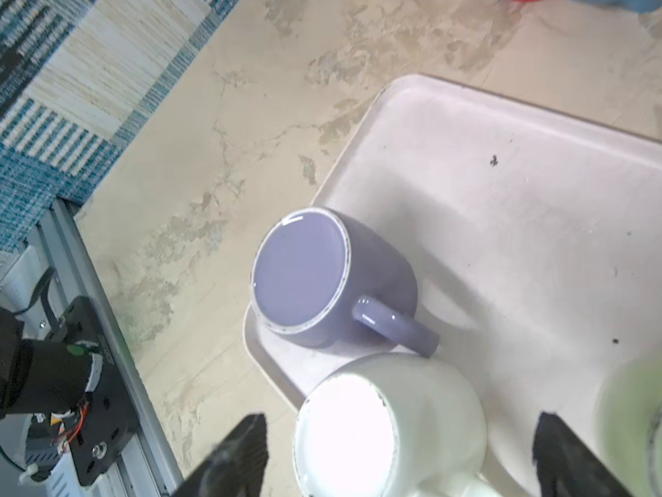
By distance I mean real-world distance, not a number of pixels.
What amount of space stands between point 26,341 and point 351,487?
0.380 meters

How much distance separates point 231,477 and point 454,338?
199 mm

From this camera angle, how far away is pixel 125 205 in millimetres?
548

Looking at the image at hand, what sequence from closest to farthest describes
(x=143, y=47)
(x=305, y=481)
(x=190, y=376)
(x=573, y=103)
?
(x=305, y=481) → (x=573, y=103) → (x=190, y=376) → (x=143, y=47)

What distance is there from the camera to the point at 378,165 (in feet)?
1.085

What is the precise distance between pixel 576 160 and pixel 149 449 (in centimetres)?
42.4

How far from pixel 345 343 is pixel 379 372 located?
57mm

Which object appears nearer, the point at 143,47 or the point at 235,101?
the point at 235,101

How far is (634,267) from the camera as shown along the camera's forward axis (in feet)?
0.652

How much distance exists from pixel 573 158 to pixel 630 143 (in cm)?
3.5

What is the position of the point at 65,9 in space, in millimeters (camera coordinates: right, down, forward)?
(-337, -293, 547)

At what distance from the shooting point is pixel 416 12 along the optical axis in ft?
1.196

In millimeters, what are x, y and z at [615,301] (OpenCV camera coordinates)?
(169, 30, 201)

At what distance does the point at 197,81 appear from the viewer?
1.819 ft

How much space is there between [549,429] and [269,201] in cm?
34.7

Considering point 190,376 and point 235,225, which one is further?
point 235,225

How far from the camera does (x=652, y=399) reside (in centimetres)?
11.4

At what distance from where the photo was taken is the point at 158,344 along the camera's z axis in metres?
0.424

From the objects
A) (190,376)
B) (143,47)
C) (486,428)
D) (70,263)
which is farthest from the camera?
(143,47)

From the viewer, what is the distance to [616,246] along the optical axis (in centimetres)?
20.8

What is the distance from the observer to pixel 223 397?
355 millimetres

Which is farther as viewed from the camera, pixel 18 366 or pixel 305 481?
pixel 18 366

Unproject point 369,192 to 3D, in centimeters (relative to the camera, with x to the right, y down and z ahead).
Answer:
(3.5, -4.6, 32.8)
